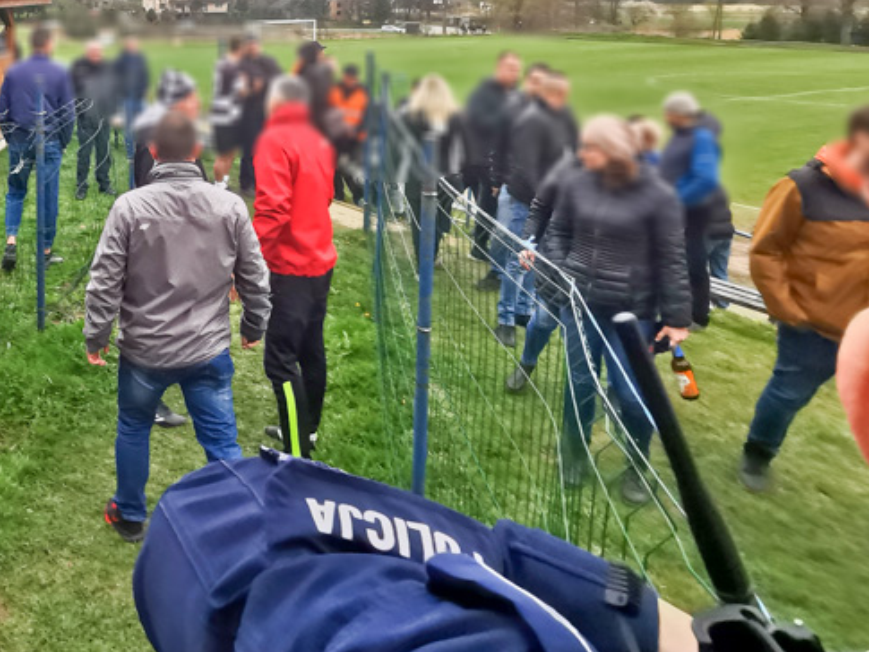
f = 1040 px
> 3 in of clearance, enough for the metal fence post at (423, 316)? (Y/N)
Y
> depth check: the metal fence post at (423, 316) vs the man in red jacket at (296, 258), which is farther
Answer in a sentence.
Seen from the camera, of the metal fence post at (423, 316) and the man in red jacket at (296, 258) the further one is the man in red jacket.
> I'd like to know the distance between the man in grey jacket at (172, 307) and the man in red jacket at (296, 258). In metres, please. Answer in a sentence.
The vector from the man in grey jacket at (172, 307) to the man in red jacket at (296, 258) has a length of 0.704 m.
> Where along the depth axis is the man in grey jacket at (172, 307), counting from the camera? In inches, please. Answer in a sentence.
Along the camera's viewing axis, the man in grey jacket at (172, 307) is 171.1 in out.
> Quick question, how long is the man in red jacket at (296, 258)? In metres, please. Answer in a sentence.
The longest measurement of the man in red jacket at (296, 258) is around 1.714 m.
